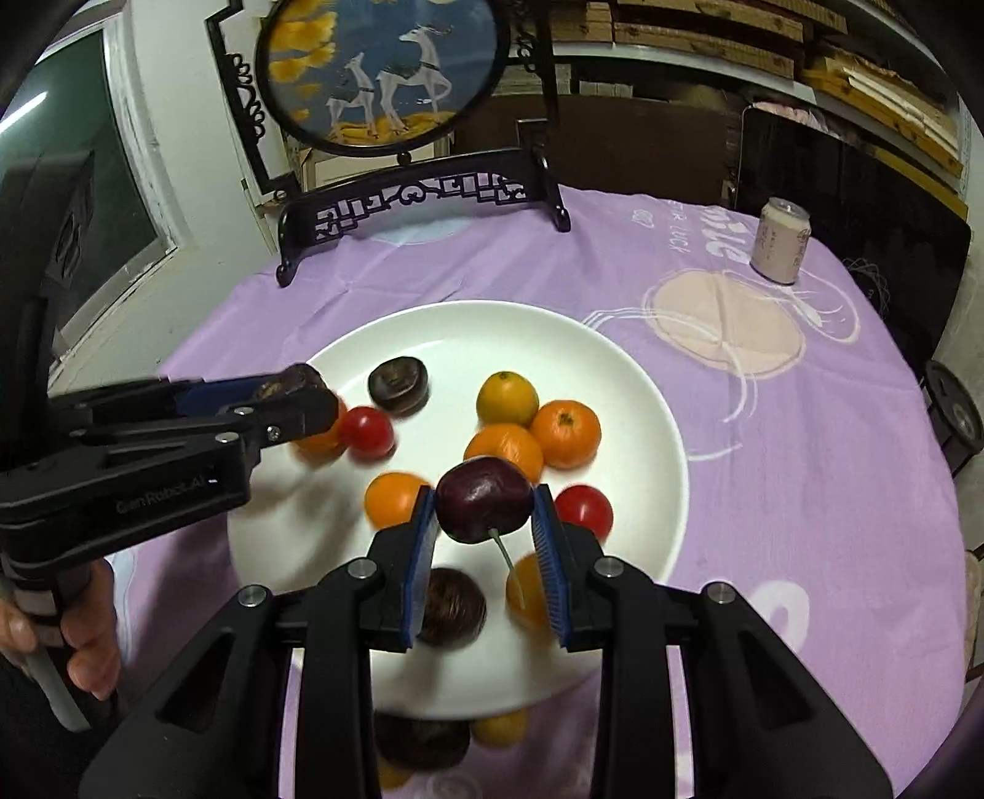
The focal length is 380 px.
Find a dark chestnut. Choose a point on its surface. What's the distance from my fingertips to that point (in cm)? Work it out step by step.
Where the fingertips would meet: at (490, 506), depth ≈ 12.9 cm
Dark chestnut: at (398, 384), depth ≈ 23.3 cm
Forward = object depth - fingertip depth = 23.3 - 12.9 = 10.4 cm
Right of the fingertips ≈ -5.7 cm
Down from the fingertips ≈ -4.7 cm
Total distance = √(forward² + right² + down²) = √(10.4² + (-5.7)² + (-4.7)²) = 12.8 cm
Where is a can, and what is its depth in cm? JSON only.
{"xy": [784, 231], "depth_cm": 27.8}
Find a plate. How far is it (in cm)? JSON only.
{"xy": [302, 522], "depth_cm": 19.7}
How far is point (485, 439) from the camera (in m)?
0.183
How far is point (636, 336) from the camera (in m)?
0.281
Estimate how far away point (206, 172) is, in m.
0.832
